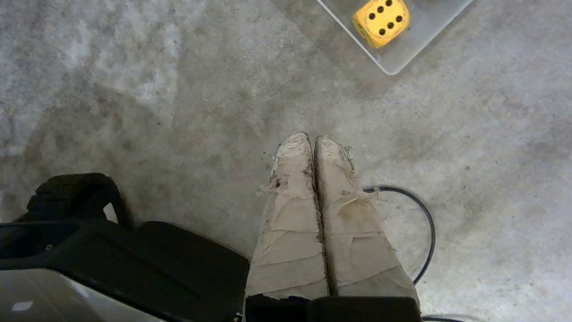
Let me know the depth of the yellow die at (382, 17). about 36.0cm
Say the depth of the spot at pixel (467, 300). about 55.8cm
How much larger is the depth of the spot at pixel (513, 297) than that of the spot at pixel (111, 109)? about 9.4cm
Give the depth of the spot at pixel (505, 197) relative to the camera. about 48.8cm
Find the depth of the spot at pixel (112, 143). about 48.3cm
What's the range from the camera to the spot at pixel (544, 283)? about 54.9cm
distance from the yellow die at (382, 17) to the spot at pixel (505, 197)? about 34.3cm
From this vantage point, how far off is the spot at pixel (567, 173)? about 47.6cm
